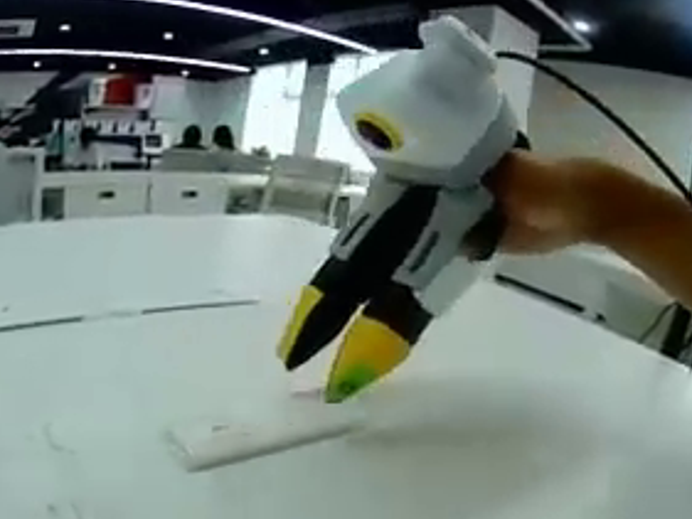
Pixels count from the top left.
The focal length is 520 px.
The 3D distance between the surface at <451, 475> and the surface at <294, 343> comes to 114 millimeters.
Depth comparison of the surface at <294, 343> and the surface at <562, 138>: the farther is the surface at <562, 138>.
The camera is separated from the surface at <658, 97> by 4092 millimeters.
